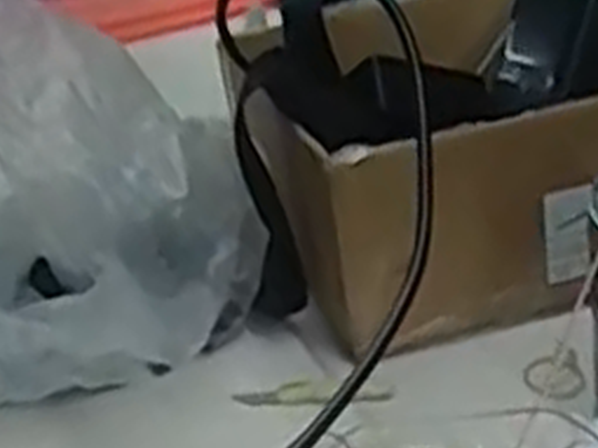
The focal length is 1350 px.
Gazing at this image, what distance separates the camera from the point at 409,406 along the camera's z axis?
600 millimetres

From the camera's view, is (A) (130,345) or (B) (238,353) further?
(B) (238,353)

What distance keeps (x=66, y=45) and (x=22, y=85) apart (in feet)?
0.162

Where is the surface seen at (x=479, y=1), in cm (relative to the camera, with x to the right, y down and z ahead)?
(9.9, -12.2, 74.4)

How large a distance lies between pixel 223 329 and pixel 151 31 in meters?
0.501

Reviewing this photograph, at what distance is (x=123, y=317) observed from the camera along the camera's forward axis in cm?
57.3

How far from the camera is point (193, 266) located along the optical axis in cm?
58.4

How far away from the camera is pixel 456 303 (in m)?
0.629

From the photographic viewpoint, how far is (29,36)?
2.050 ft

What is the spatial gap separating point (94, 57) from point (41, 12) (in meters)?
0.030

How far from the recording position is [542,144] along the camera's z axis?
0.596m

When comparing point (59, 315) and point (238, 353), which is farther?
point (238, 353)

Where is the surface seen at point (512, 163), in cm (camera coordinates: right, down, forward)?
(9.5, -2.7, 59.7)

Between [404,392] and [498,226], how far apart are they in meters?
0.087

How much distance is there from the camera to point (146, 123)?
0.635 m

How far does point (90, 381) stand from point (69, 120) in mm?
116

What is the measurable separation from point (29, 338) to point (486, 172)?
211 mm

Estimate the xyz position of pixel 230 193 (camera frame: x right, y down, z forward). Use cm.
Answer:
(-3.1, -1.4, 62.9)

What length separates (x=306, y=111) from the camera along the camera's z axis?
627 millimetres

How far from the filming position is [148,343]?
1.923ft
